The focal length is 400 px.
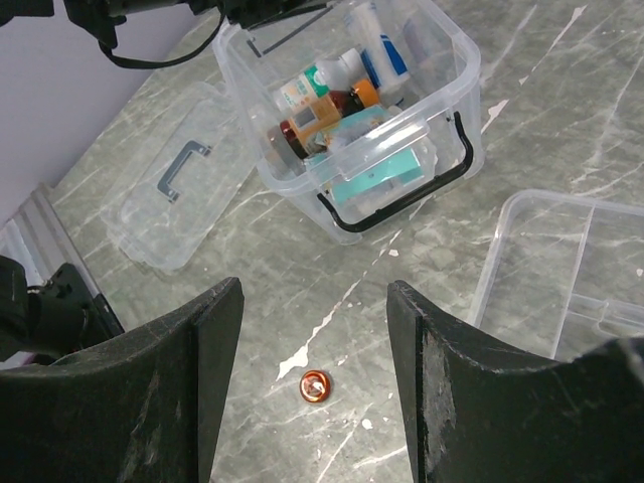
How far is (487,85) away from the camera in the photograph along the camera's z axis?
37.5 centimetres

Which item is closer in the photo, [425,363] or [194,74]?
[425,363]

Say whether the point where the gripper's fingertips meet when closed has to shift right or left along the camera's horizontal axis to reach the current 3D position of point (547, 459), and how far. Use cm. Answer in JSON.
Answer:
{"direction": "right", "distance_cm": 2.9}

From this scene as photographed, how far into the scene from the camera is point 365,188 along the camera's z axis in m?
0.336

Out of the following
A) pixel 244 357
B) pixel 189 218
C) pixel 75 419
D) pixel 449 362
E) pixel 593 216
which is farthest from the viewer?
pixel 189 218

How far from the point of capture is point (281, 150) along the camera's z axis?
13.23 inches

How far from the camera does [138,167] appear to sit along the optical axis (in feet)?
1.788

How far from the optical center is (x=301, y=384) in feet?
1.099

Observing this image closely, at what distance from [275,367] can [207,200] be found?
0.217 metres

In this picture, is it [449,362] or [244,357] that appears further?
[244,357]

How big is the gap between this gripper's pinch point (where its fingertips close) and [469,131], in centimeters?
19.9

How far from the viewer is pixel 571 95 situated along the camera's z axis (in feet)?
1.111

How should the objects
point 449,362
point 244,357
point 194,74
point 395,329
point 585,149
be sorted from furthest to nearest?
point 194,74
point 244,357
point 585,149
point 395,329
point 449,362

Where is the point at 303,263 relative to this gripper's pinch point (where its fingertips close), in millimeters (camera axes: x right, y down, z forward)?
(-22, 7, 234)

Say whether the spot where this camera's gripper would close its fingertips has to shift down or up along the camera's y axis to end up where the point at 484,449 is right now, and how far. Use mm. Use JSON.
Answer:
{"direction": "down", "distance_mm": 17}

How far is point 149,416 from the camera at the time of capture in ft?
0.237

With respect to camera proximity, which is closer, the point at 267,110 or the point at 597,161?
the point at 597,161

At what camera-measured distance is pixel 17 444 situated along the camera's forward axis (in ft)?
0.153

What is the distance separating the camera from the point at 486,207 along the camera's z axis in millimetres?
333

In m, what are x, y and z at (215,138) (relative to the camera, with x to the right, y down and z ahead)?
(-0.144, -0.127, 0.501)

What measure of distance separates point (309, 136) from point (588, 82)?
0.250 m

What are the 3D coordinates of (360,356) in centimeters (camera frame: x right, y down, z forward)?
(2.6, 9.8, 32.9)

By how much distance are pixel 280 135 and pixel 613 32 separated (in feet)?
1.011

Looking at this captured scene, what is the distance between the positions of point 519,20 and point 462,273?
264 mm

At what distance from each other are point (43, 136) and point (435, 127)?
588 millimetres

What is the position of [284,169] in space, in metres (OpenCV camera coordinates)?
(-0.035, -0.053, 0.306)

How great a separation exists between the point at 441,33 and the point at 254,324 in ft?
0.957
